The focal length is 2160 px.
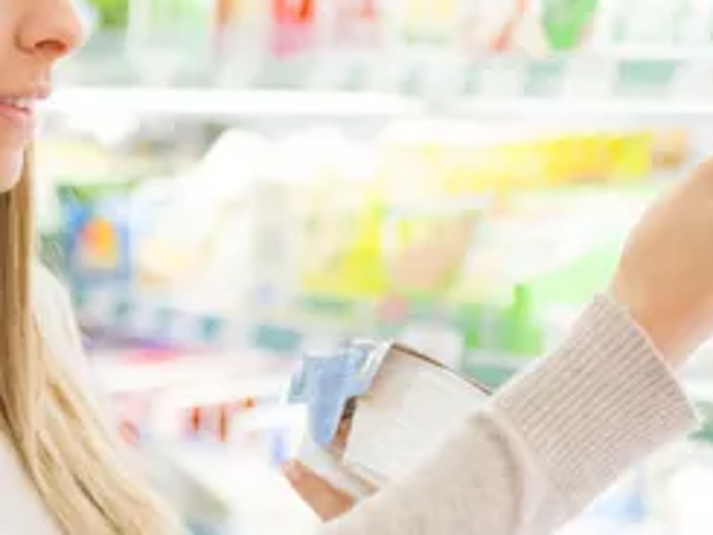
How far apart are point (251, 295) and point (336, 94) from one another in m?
0.28

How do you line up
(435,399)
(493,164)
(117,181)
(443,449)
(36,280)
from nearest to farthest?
1. (443,449)
2. (435,399)
3. (36,280)
4. (493,164)
5. (117,181)

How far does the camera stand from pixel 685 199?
1215mm

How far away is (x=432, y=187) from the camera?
105 inches

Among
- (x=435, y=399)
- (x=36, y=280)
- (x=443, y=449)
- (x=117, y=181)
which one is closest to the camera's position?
(x=443, y=449)

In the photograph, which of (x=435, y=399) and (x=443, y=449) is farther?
(x=435, y=399)

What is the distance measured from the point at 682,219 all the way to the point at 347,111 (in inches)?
82.8

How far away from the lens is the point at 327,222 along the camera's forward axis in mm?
2624

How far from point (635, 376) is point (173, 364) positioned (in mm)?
2052

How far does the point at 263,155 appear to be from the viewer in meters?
3.04

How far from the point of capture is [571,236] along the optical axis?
2349 mm

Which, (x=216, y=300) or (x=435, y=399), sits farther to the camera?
(x=216, y=300)

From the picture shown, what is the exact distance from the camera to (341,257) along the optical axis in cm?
260

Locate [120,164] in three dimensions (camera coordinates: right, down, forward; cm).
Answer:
(-38, -17, 349)

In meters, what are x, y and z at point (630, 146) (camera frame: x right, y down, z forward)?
(0.34, -0.15, 2.70)

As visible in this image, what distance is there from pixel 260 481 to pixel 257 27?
584 millimetres

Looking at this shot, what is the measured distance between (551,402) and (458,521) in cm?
8

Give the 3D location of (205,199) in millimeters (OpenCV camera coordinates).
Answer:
(-205, -92, 2914)

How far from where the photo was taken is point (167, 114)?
11.9 ft

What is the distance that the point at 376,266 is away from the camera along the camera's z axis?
254 cm

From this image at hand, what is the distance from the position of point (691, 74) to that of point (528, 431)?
808 millimetres

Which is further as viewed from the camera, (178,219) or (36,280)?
(178,219)

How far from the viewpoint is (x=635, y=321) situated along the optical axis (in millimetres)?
1169
